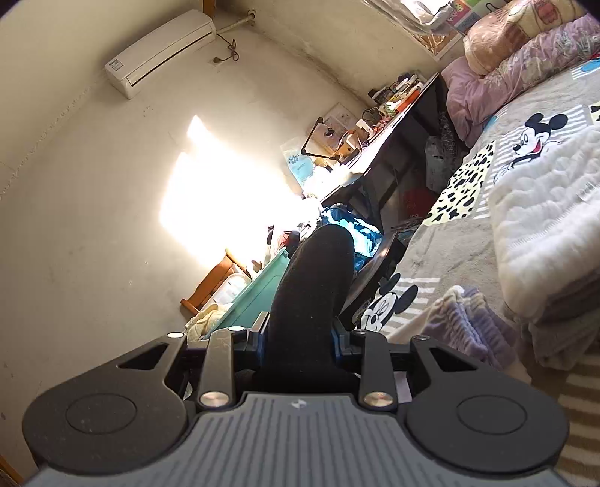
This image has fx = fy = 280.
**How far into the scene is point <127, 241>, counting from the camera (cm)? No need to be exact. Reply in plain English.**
The distance between the lens and point <127, 241> is 134 centimetres.

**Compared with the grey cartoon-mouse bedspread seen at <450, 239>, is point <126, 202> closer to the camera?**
No

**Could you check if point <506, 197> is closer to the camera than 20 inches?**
Yes

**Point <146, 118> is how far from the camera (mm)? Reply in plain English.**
Point <146, 118> lies at roughly 1413 millimetres from the camera.

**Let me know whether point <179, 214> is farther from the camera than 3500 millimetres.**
No

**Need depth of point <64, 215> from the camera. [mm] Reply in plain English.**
The estimated depth of point <64, 215> from the camera is 1243 millimetres.

